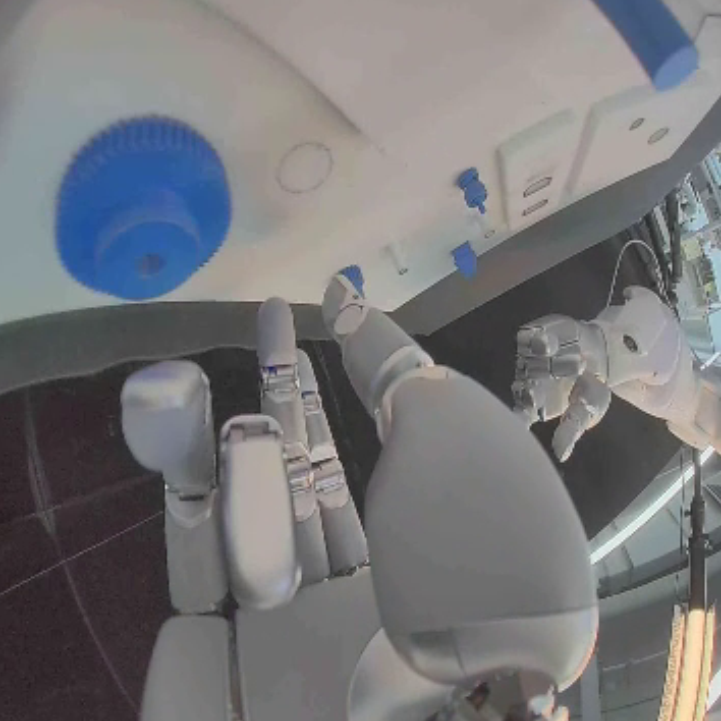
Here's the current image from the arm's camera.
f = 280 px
In camera coordinates, the point at x=530, y=159 has a depth of 13.5 centimetres.
The point at x=463, y=113 lies at roughly 9.9 centimetres from the camera.
With the point at x=434, y=143 set to zero depth, the point at x=563, y=172 sits at 4.3 centimetres.
